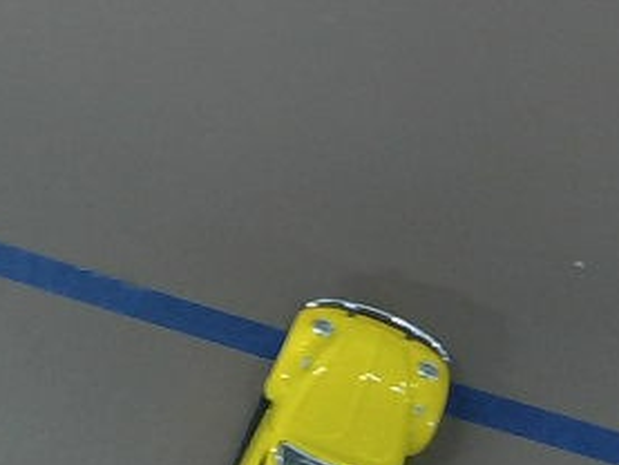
Query: From the camera, how far is the spot at pixel (x=150, y=347)?
Result: 31.5 cm.
Query: From this vantage point, how far off is the spot at pixel (x=284, y=247)?
Result: 30.8 cm.
Query: Find the depth of the spot at pixel (x=215, y=410).
Result: 31.9 cm.
Query: Tell me the distance between the camera and the spot at pixel (x=146, y=166).
Result: 30.4 cm.
Query: Range to the spot at pixel (x=369, y=220)?
Result: 30.6 cm.
Query: Tell me the distance from the viewpoint to the spot at pixel (x=296, y=282).
Result: 31.0 cm.
